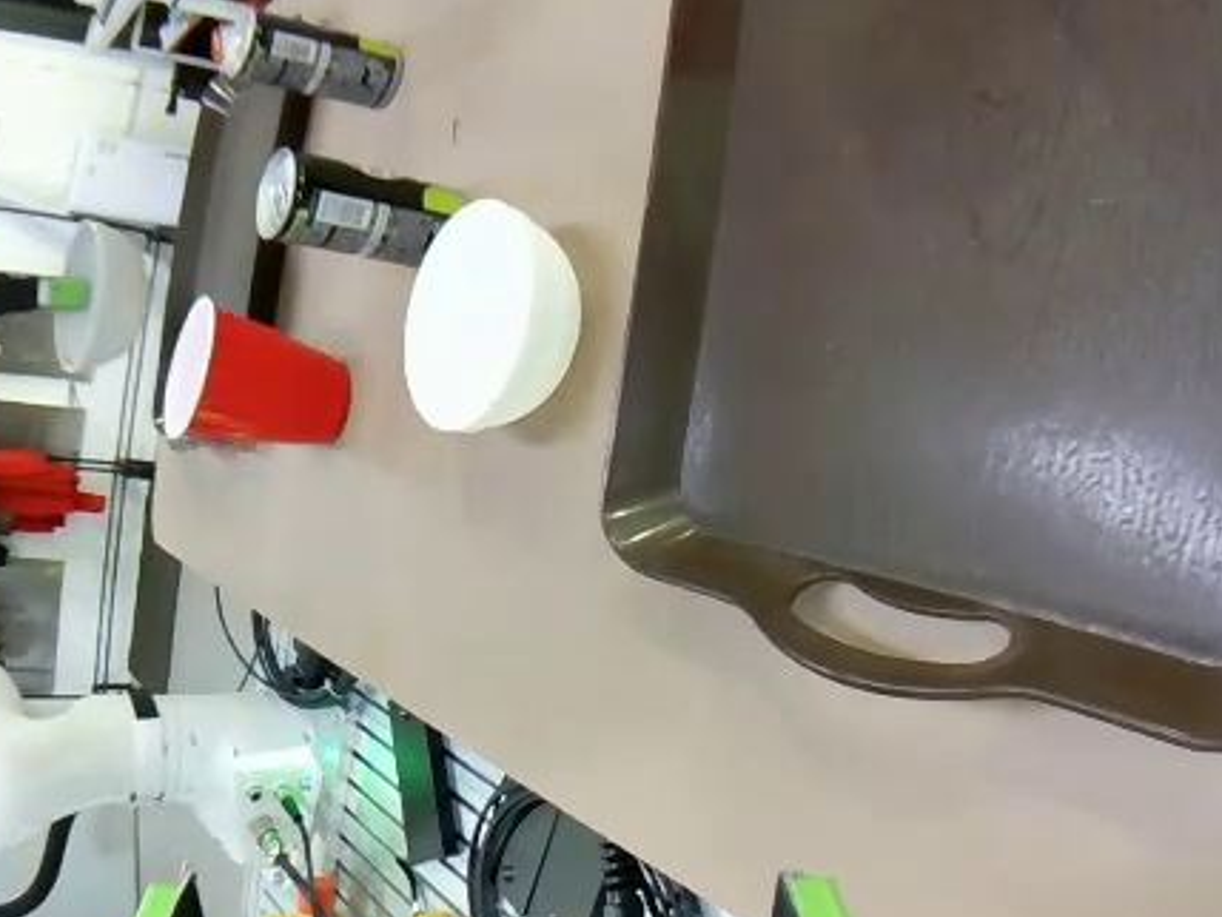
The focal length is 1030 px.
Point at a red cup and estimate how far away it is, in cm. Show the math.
Position in the image: (249, 385)
Endpoints: (252, 442), (264, 326)
Size in the image = √((264 − 252)² + (442 − 326)²) = 117 px
Physical size ≈ 7.9 cm
Depth = focal length × physical size ÷ size in the image = 1030 × 7.9 ÷ 117 = 69.5 cm
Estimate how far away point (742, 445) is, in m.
0.390
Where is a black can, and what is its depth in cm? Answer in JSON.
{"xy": [326, 203], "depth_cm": 52.7}
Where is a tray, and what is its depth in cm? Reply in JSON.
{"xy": [995, 331], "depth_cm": 29.2}
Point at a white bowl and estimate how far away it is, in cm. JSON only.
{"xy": [497, 294], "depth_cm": 45.8}
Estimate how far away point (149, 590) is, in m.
4.412
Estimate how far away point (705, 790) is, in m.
0.404
